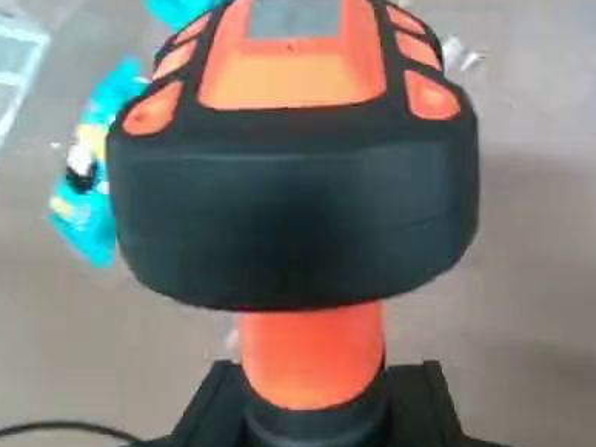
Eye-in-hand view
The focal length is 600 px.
is the spot at 210,413 closer than 6 cm to the camera
no
is the spot at 387,432 closer than 24 cm to the camera
yes
is the spot at 36,236 closer than 30 cm to the camera
no
is the spot at 42,219 closer than 99 cm to the camera
yes
is the spot at 234,156 closer than 10 cm to the camera
yes
is the spot at 31,302 closer than 100 cm to the camera
yes
Please give distance of the spot at 42,219 from the spot at 31,302.
8.5 cm
distance from the spot at 319,22 to the spot at 234,156?
3.9 cm
